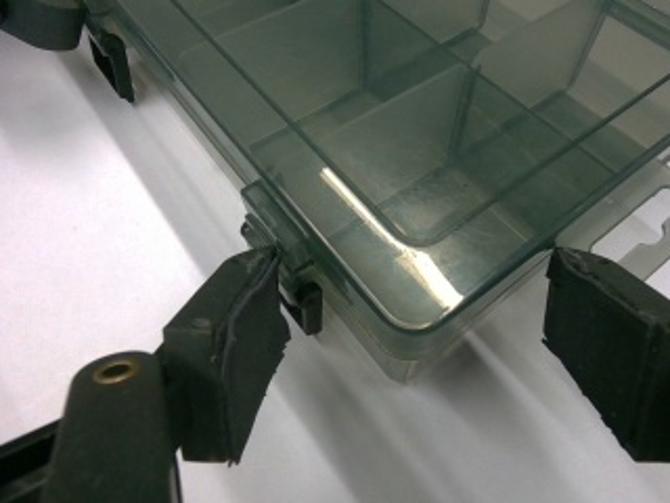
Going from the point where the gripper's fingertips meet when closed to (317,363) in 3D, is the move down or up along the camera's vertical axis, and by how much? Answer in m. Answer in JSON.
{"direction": "down", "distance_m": 0.024}

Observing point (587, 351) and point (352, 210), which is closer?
point (587, 351)

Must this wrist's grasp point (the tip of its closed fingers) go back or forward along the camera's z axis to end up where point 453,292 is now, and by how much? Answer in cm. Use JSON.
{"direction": "back", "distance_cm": 2.6}

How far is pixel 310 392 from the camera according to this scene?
0.395ft

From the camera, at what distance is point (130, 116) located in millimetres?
177

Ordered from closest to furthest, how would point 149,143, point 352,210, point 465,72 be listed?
point 352,210, point 465,72, point 149,143

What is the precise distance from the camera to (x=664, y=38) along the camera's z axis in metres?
0.13

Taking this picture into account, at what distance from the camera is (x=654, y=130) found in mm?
105

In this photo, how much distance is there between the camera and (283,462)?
11.2cm

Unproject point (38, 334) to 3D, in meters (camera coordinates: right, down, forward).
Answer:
(-0.082, 0.023, 0.135)

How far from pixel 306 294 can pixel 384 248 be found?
0.75 inches

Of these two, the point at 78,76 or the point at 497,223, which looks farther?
the point at 78,76

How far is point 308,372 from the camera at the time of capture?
123 millimetres

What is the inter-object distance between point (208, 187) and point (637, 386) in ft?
0.44

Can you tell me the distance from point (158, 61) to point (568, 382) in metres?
0.14

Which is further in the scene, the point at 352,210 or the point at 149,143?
the point at 149,143

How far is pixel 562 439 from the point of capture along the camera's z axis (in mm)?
110

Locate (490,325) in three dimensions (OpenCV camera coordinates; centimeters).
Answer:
(4.4, 2.1, 12.6)

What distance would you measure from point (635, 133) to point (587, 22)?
0.05 m

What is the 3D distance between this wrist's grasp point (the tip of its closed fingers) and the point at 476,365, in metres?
0.03

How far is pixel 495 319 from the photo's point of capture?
0.415 ft

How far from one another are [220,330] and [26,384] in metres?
0.09

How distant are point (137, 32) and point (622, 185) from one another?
0.13 meters

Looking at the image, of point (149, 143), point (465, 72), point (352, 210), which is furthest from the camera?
point (149, 143)

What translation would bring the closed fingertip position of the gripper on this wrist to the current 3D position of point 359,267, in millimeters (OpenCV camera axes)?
(-14, -3, -22)

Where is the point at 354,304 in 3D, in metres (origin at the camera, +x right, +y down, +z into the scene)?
(0.004, 0.011, 0.093)

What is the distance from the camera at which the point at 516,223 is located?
88 mm
